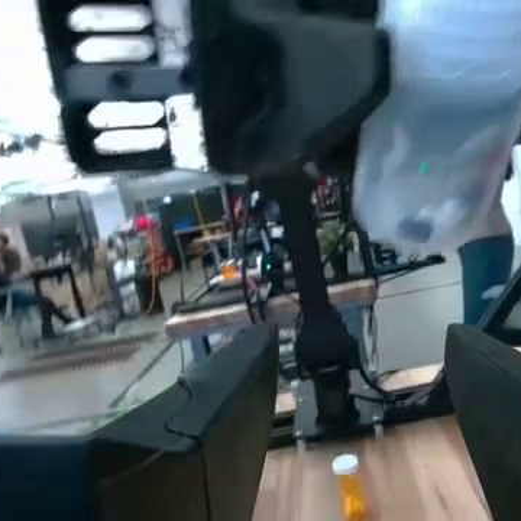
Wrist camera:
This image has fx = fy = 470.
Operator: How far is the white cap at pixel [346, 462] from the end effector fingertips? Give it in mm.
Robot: The gap between the jaw tips and the white cap at pixel [346, 462] is about 418 mm.
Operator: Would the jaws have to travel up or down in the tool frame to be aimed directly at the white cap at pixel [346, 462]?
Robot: For pointing at the white cap at pixel [346, 462], the required vertical shift in the end effector's frame is down.
